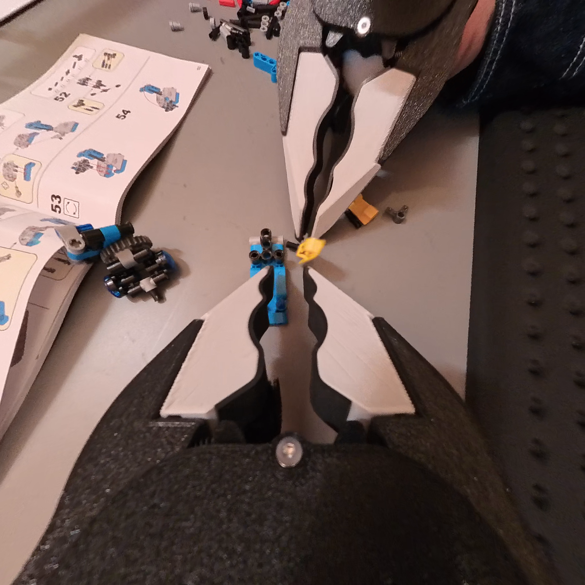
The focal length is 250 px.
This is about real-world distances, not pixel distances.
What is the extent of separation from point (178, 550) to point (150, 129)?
252 mm

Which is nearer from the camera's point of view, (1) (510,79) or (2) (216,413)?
(2) (216,413)

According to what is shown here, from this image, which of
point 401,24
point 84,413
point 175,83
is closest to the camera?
point 401,24

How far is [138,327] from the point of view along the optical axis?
6.23 inches

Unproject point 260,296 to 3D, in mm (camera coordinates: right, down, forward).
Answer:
(-14, 2, 105)

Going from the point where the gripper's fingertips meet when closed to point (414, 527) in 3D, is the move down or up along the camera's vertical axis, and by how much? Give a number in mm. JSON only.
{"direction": "down", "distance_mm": 54}

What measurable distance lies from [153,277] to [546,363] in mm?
244

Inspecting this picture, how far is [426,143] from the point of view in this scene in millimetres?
217

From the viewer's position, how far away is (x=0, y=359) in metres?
0.12

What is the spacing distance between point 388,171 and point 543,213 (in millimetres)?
112

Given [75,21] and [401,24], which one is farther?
[75,21]

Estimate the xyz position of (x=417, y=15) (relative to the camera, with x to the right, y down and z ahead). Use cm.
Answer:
(5.7, -12.6, 11.2)

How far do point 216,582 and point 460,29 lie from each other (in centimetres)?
20.0

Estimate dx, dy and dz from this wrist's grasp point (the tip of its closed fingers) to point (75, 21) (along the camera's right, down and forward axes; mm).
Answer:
(-207, -245, 82)

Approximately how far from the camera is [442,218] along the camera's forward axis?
0.640ft

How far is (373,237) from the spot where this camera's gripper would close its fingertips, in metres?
0.08

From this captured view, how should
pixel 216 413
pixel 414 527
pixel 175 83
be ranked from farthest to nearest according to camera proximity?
1. pixel 175 83
2. pixel 216 413
3. pixel 414 527

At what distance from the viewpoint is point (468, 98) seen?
205 millimetres

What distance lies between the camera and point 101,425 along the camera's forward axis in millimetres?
60

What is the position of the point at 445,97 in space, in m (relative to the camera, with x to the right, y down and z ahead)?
(0.144, -0.183, 0.230)

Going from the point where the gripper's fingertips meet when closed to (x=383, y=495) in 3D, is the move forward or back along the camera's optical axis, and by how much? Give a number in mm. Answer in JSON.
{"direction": "back", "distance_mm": 107}

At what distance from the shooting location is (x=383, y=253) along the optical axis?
18.4cm

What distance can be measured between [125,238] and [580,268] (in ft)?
0.95

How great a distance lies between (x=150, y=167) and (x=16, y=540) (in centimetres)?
23.6

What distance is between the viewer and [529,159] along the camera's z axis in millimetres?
190

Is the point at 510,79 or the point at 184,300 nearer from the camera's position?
the point at 184,300

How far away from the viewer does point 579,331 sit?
0.488 feet
